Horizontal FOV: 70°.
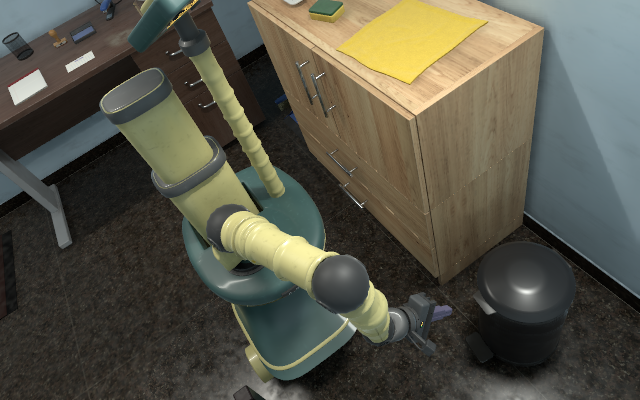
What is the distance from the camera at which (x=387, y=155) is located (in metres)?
1.32

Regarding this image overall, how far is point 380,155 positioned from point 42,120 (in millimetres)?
1897

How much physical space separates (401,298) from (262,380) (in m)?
0.58

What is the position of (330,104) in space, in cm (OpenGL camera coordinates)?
(3.4, 31.0, -149.4)

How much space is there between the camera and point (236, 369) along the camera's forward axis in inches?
68.12

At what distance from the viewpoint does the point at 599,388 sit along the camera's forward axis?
1.38 m

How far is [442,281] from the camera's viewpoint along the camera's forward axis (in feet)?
5.54

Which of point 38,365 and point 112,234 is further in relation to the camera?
point 112,234

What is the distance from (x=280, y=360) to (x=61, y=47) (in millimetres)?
1749

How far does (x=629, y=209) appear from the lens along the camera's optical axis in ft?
4.09

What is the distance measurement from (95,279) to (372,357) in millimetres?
1399

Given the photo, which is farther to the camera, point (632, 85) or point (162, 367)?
point (162, 367)

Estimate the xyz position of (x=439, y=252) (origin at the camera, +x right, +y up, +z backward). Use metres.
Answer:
(0.398, -0.175, -1.535)

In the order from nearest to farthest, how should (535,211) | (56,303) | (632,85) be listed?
(632,85), (535,211), (56,303)

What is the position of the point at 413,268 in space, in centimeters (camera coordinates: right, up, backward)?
(36.2, -26.5, -178.3)

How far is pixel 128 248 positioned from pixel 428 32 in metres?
1.75

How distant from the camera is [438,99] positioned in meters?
1.07

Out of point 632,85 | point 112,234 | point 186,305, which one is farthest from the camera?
point 112,234

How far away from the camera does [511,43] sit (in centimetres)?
111.8

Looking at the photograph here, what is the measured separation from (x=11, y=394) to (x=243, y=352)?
1.05 meters

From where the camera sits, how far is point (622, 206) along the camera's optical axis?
1264mm

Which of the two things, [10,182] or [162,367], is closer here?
[162,367]

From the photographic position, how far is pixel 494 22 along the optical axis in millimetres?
1184
